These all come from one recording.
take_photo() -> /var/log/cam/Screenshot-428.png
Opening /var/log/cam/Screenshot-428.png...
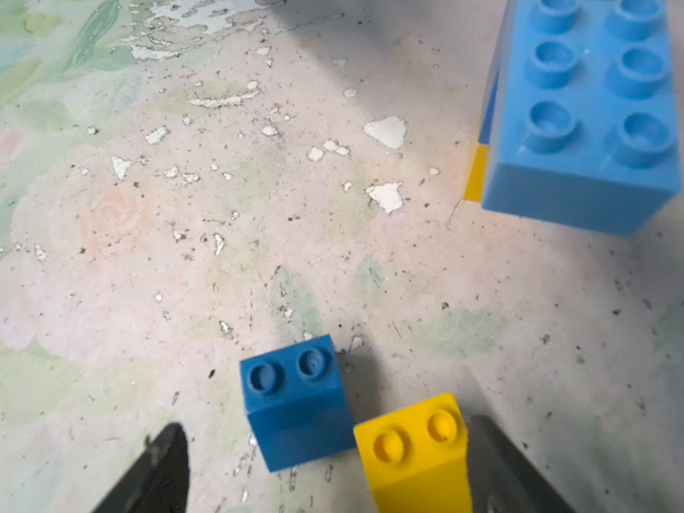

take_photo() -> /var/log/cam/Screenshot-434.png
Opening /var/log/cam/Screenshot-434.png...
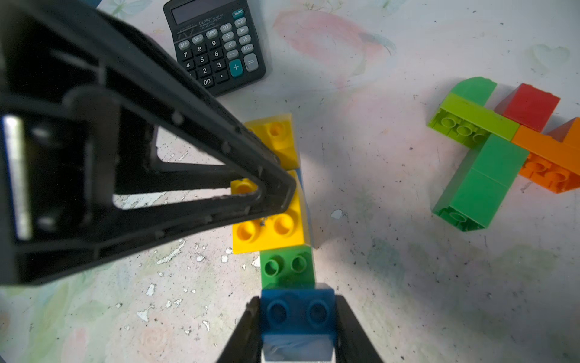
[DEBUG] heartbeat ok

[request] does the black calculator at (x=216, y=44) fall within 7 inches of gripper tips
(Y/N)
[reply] N
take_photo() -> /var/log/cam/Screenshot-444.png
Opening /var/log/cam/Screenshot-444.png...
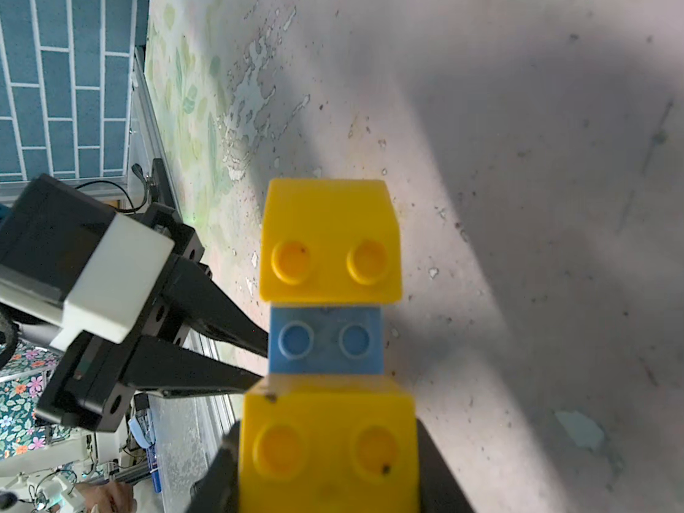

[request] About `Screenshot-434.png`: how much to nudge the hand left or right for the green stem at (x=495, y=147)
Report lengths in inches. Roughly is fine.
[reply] It's 7 inches right.
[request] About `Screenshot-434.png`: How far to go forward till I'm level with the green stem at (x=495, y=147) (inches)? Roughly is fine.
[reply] Approximately 5 inches.
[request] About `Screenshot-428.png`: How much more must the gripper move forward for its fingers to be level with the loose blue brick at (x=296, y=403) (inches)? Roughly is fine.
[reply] Looks like 1 inch.
